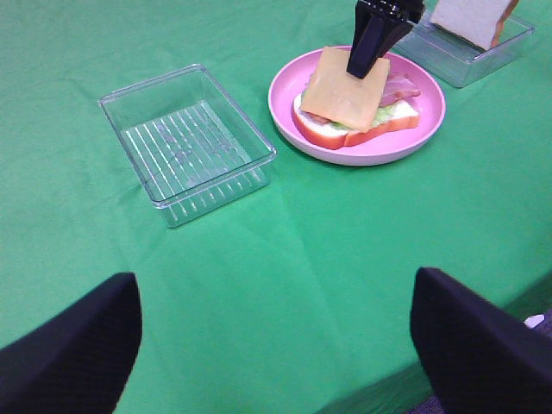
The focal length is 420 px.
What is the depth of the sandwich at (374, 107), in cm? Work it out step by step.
Physical size ≈ 14.0 cm
Edge pixels: (303, 92), (419, 117)
Apparent size = √((419 − 303)² + (117 − 92)²) = 119 px
Distance from the camera = focal length × physical size / apparent size = 420 × 14.0 / 119 = 49.4 cm
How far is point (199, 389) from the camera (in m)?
0.34
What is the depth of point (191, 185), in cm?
46.9
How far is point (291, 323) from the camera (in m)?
0.37
